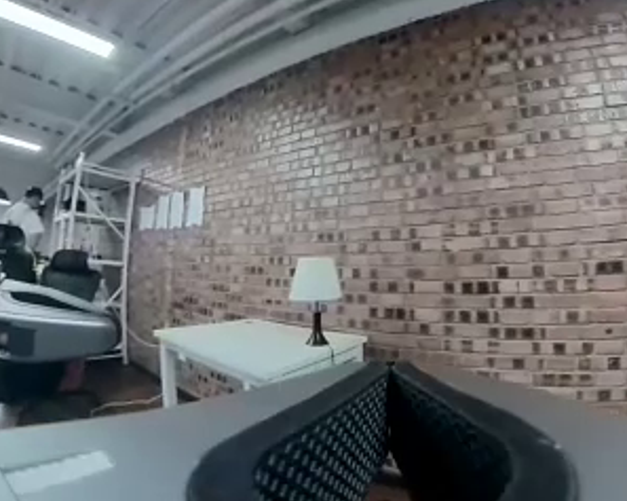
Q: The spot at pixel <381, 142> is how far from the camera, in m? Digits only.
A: 1.47
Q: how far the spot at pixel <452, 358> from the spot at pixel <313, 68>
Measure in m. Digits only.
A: 1.78
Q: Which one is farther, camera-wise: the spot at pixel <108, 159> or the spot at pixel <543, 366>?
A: spot at pixel <108, 159>
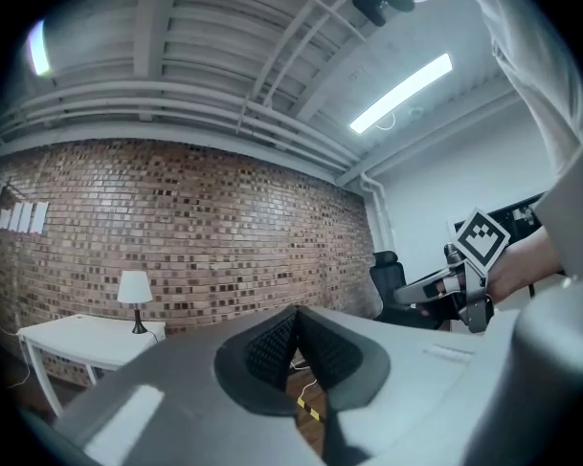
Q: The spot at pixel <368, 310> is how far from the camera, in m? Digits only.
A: 1.95
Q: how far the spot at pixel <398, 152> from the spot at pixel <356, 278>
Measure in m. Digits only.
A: 1.97
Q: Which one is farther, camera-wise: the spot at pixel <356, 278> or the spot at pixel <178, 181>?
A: spot at pixel <356, 278>
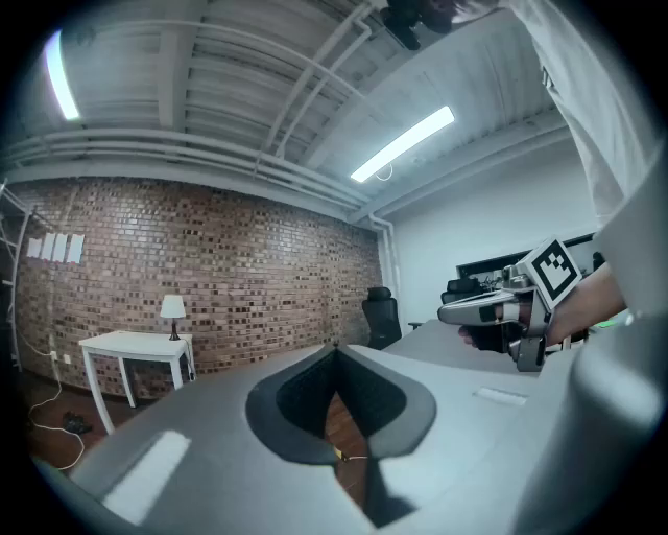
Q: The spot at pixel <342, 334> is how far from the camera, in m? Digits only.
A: 2.20
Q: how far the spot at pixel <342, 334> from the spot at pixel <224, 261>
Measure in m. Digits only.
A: 1.82
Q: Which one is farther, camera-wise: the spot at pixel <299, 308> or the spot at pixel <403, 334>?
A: spot at pixel <403, 334>
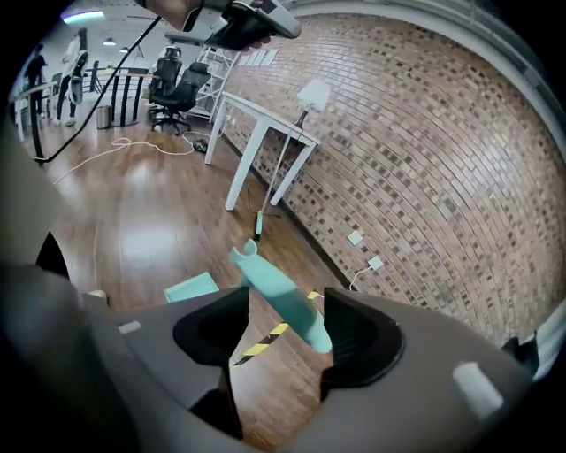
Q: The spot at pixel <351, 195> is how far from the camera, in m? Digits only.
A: 0.94
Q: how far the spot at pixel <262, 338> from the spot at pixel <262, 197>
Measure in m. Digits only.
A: 1.20
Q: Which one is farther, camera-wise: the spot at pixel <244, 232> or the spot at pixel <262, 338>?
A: spot at pixel <244, 232>
